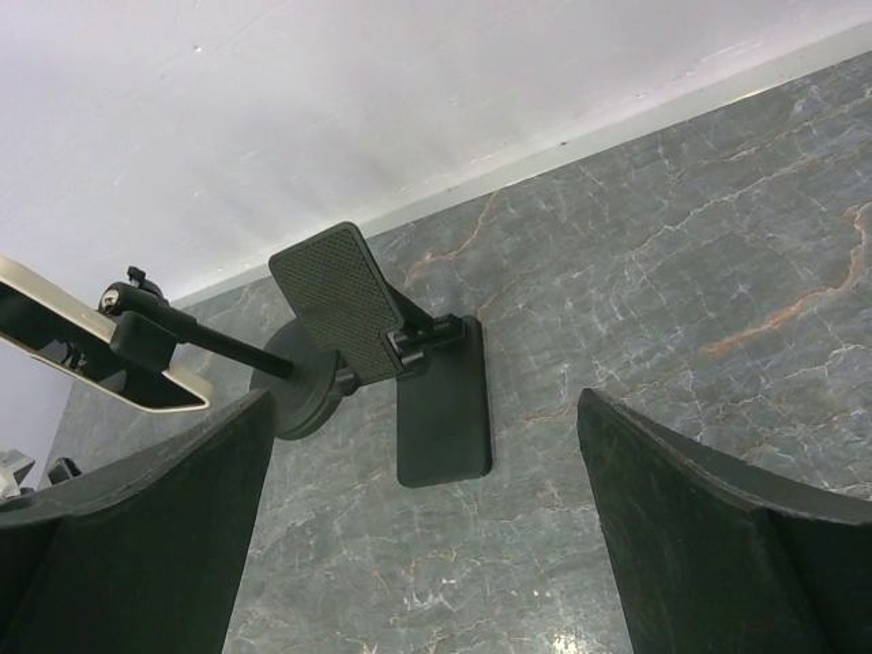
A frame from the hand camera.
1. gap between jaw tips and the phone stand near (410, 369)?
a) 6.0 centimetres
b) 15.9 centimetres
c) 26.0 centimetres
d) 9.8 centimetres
b)
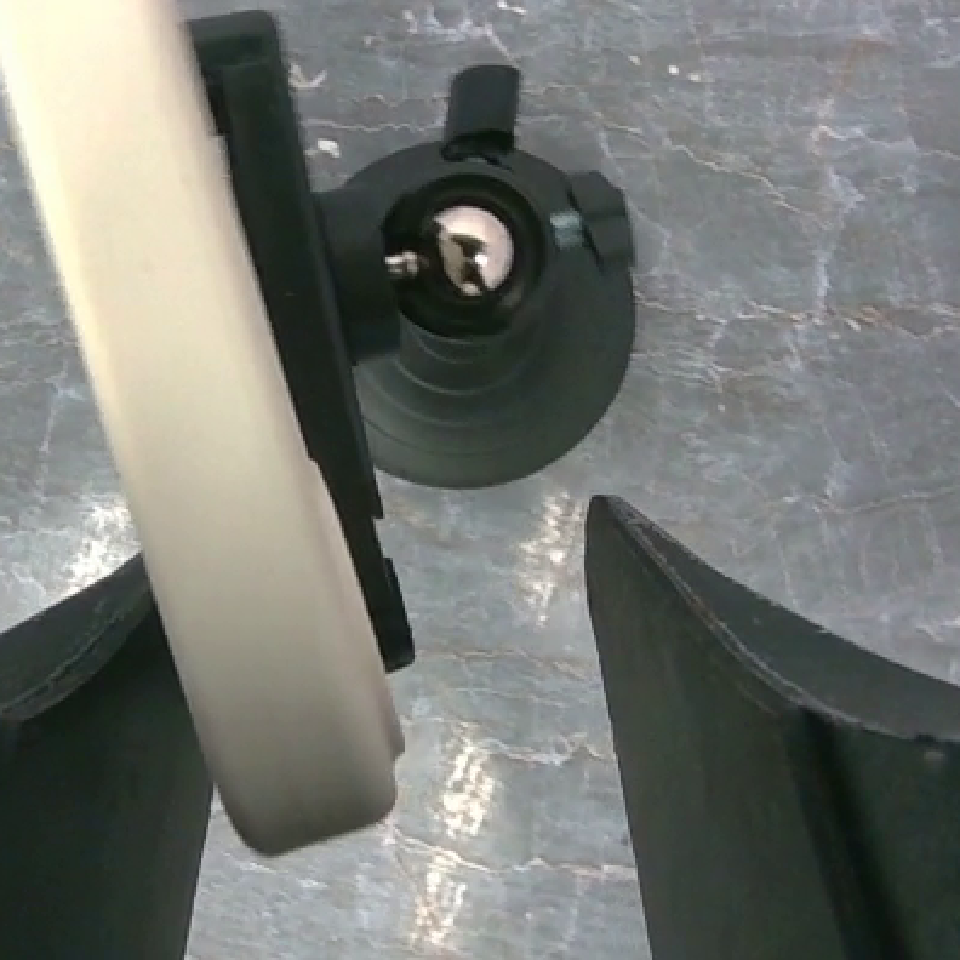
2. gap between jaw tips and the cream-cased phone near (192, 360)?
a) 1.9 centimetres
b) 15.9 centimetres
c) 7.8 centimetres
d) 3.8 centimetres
c)
